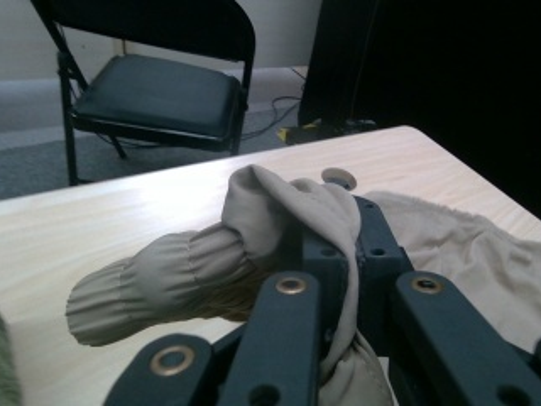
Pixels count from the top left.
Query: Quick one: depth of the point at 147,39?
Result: Approximately 834 mm.
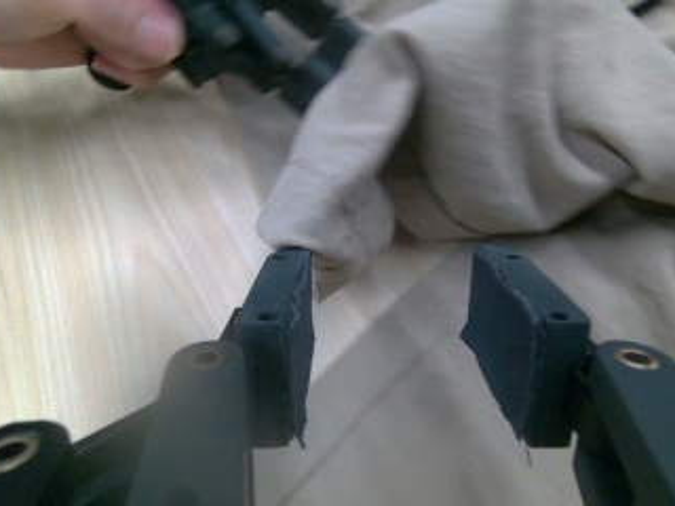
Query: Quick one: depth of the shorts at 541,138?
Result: Approximately 140 mm.
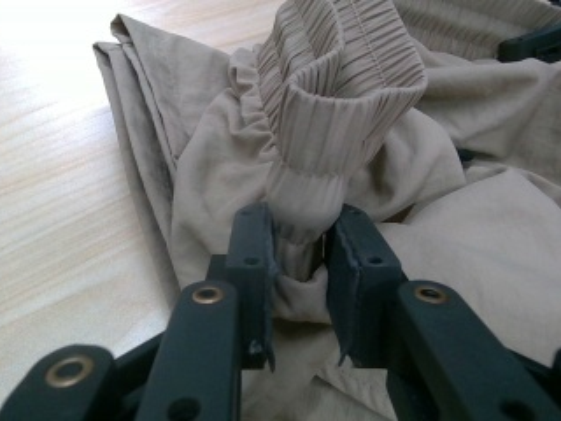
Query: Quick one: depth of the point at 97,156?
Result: Approximately 184 mm.
